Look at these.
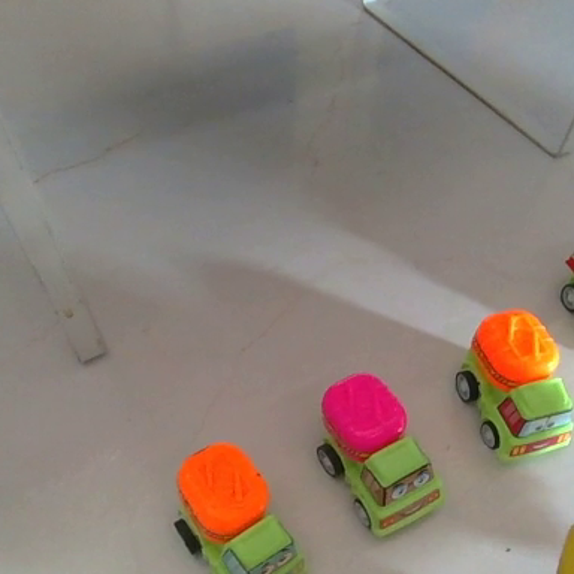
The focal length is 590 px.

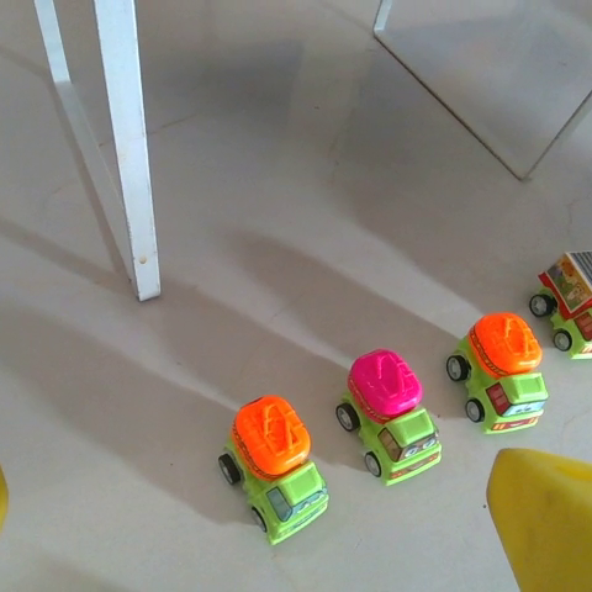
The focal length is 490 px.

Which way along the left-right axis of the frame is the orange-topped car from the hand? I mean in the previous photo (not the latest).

right

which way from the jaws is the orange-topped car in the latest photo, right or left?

right

